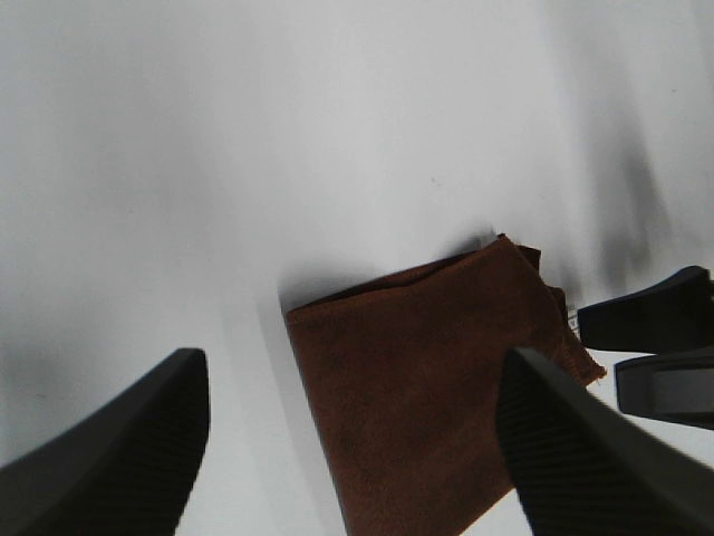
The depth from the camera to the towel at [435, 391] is 11.9 inches.
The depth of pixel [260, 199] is 10.8 inches.
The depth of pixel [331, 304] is 11.2 inches.
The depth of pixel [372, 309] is 11.5 inches.
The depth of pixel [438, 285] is 12.3 inches.
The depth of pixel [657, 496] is 2.6 inches.
